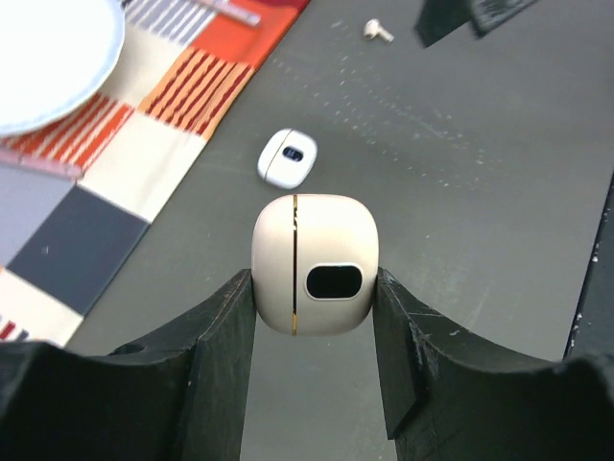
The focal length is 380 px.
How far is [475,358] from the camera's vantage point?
6.8 centimetres

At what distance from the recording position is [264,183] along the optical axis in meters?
0.34

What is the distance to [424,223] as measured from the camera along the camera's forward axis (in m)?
0.33

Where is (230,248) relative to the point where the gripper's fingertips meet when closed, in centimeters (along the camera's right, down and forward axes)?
(-7.1, -0.5, 17.2)

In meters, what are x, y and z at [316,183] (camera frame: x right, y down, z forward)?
(0.004, -0.043, 0.343)

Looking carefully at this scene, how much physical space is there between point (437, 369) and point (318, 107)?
341mm

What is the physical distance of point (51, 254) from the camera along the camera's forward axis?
319 millimetres

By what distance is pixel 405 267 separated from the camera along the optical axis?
0.32 m

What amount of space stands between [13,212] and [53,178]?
44mm

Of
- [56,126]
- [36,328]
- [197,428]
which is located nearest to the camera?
[197,428]

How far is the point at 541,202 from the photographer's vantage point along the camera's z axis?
0.34m

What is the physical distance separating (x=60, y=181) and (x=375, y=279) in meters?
0.34

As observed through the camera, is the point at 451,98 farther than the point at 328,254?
Yes

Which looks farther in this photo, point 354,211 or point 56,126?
point 56,126

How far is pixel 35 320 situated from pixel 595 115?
0.54 meters

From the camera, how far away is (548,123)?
0.36m

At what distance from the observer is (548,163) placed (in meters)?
0.35

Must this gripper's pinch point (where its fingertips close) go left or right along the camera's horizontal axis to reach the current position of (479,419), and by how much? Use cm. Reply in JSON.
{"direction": "right", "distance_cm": 2.3}

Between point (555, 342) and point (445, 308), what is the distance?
0.09 meters

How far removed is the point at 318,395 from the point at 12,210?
313mm

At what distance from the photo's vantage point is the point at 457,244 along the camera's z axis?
0.32m

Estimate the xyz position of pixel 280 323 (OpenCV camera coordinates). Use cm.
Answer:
(-1.1, 3.2, 13.2)

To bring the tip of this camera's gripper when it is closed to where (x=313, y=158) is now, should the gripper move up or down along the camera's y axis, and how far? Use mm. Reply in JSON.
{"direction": "up", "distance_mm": 83}

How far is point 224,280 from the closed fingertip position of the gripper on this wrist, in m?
0.18

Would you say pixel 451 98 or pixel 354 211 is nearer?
pixel 354 211

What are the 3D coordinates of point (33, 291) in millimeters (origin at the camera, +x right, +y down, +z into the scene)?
(-232, 50, 308)

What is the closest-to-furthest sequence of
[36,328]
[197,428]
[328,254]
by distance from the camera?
1. [197,428]
2. [328,254]
3. [36,328]
